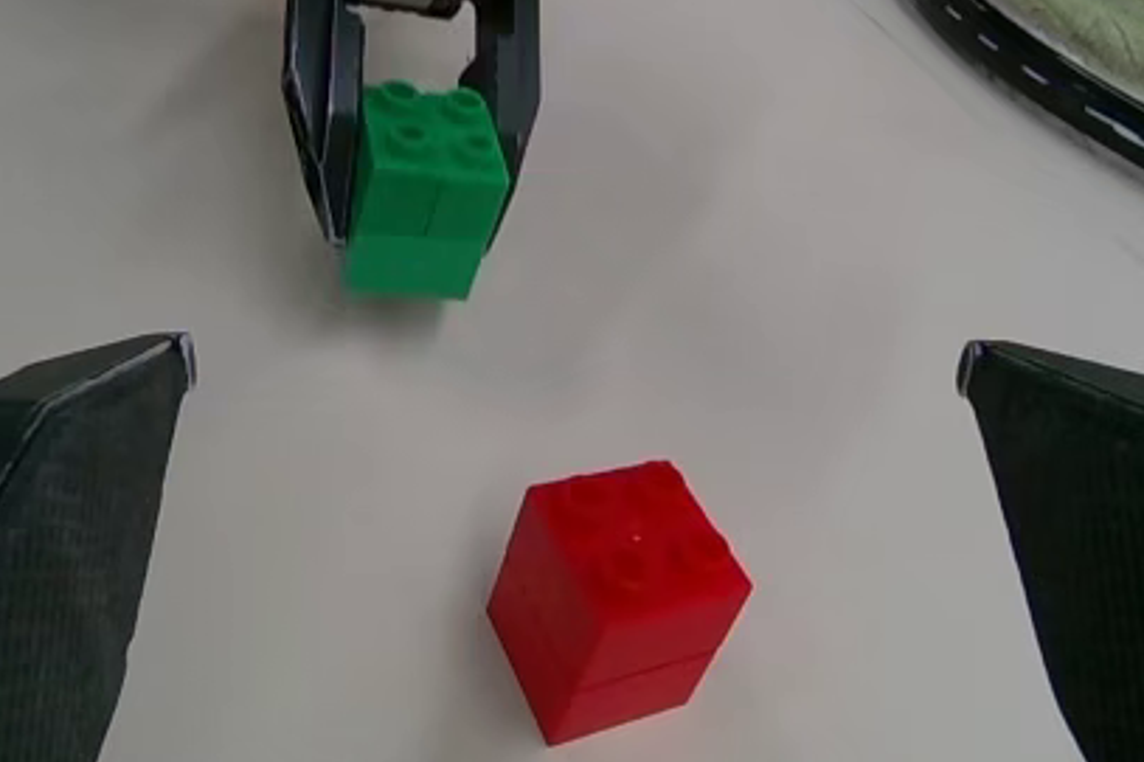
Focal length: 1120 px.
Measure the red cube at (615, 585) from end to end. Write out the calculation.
Actual span ≈ 4.4 cm
Edge pixels: (581, 475), (654, 711)
Span in pixels = √((654 - 581)² + (711 - 475)²) = 247 px
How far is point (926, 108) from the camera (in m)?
0.436
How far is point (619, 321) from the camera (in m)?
0.284
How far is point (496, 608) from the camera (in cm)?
20.5
